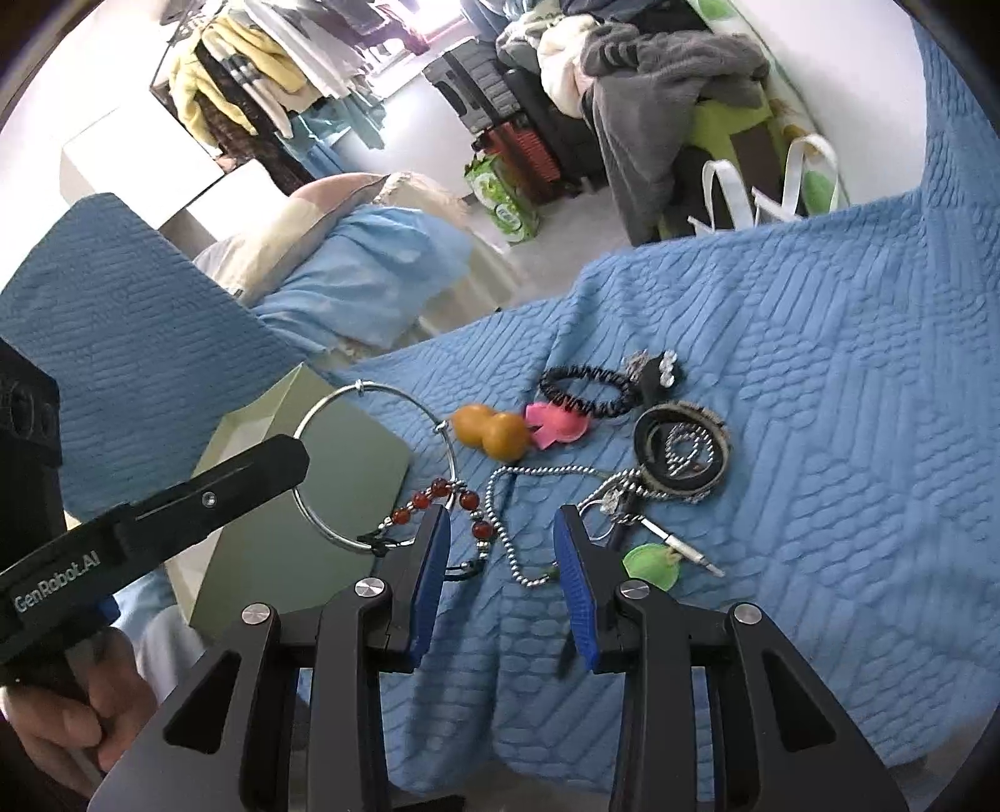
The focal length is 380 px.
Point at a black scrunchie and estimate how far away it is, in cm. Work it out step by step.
Position in the image: (626, 401)
Endpoints: (539, 382), (639, 400)
Span in pixels = sqrt((639 - 539)^2 + (400 - 382)^2) = 102 px
Actual span ≈ 5.5 cm
Distance = focal length * actual span / span in pixels = 380 * 5.5 / 102 = 20.5 cm
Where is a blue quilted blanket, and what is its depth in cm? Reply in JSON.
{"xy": [804, 342], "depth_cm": 15.9}
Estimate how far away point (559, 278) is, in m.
1.089
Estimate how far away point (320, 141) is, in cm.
168.9
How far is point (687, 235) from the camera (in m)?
0.660
